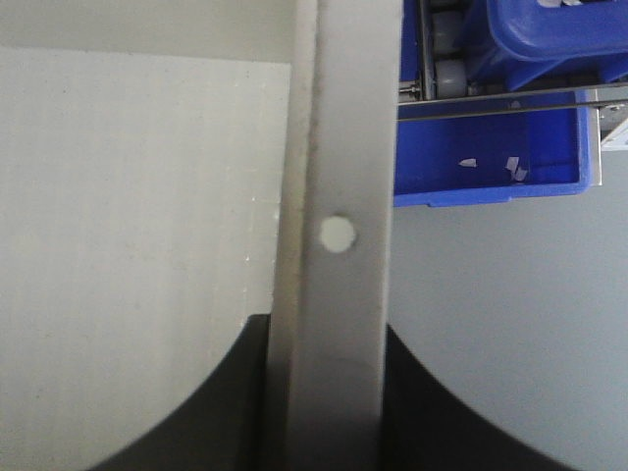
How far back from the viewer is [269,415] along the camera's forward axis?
0.273 ft

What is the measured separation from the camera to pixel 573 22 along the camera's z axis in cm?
23.7

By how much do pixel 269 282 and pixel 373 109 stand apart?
221 mm

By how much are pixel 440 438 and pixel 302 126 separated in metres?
0.051

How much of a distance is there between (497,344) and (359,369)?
1.033 meters

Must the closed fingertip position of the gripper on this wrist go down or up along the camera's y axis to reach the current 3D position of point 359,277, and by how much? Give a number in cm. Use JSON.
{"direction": "up", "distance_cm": 2.1}

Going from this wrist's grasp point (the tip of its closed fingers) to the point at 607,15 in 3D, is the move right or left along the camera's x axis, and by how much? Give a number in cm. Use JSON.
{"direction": "right", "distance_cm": 14.5}

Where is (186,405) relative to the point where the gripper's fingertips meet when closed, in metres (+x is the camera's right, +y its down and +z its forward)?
(-0.021, 0.000, -0.041)

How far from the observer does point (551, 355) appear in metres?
1.012

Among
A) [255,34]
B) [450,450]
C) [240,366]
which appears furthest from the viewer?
[255,34]

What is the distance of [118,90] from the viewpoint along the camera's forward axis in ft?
0.993

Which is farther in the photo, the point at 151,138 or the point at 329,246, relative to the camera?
the point at 151,138

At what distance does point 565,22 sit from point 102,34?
0.246 meters

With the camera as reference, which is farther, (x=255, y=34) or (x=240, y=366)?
(x=255, y=34)

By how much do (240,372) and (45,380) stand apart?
0.834ft

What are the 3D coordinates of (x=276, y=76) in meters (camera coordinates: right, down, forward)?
(-0.024, -0.088, 0.299)

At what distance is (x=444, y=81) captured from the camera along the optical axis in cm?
37.1

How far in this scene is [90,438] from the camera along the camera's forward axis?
280mm

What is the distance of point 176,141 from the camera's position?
298 mm

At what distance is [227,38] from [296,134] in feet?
0.700

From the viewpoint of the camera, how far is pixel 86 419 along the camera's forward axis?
0.283 metres

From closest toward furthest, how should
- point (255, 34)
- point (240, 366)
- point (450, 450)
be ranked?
point (450, 450)
point (240, 366)
point (255, 34)

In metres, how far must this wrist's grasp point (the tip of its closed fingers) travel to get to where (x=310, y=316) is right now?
0.048

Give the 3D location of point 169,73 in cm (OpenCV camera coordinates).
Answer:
(-9.0, -9.1, 30.1)

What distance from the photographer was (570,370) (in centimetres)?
101.2

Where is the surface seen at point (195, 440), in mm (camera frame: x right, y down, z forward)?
(-17, 31, 70)

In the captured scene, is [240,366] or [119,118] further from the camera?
[119,118]
